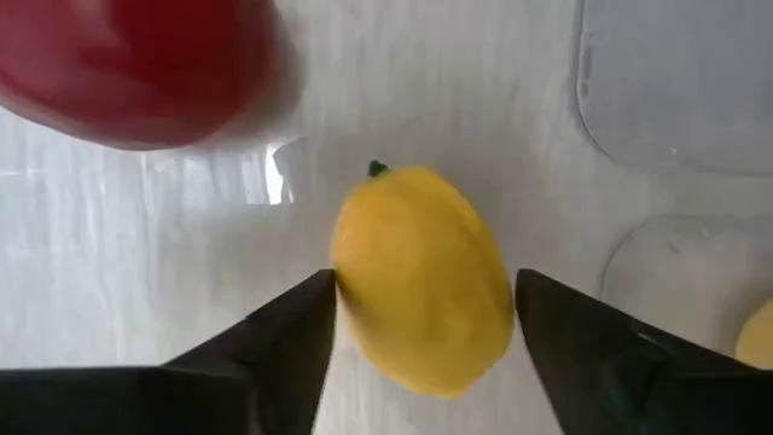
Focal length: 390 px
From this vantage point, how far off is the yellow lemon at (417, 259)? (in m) 0.098 m
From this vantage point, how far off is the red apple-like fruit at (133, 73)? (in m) 0.075 m
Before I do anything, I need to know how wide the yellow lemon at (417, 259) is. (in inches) 1.7 in
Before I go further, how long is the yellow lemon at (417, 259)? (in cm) 6.6 cm
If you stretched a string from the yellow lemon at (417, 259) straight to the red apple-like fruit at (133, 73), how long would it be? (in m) 0.072 m
